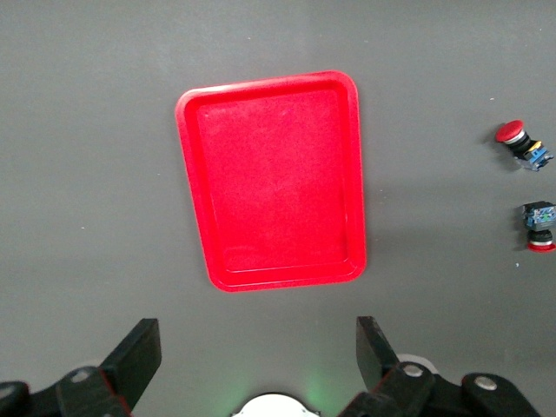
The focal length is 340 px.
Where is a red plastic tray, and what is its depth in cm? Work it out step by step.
Location: (271, 145)
Endpoints: (263, 80), (289, 286)
Span in pixels = √((289 − 263)² + (286 − 80)²) = 208 px
Actual span ≈ 33.5 cm
Depth = focal length × actual span ÷ span in pixels = 340 × 33.5 ÷ 208 = 54.8 cm
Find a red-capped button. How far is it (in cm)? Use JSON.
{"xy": [512, 128], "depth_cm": 49.0}
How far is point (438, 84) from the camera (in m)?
0.495
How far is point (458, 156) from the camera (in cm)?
52.7
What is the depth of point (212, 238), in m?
0.565
